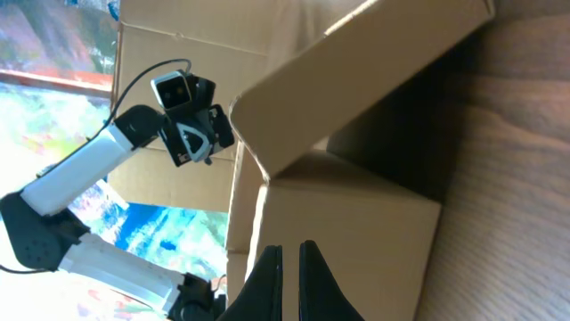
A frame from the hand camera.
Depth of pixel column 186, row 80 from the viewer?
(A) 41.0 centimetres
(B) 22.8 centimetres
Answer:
A
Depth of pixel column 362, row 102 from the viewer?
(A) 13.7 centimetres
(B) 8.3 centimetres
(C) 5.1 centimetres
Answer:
A
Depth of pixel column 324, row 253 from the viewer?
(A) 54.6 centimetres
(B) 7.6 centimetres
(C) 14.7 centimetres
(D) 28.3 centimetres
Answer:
C
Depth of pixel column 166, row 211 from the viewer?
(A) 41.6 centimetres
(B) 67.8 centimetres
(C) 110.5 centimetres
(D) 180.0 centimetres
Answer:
C
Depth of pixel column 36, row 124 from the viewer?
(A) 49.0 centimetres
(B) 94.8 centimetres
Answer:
B
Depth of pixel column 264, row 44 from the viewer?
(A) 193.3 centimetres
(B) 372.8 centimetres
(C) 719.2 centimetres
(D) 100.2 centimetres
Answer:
D
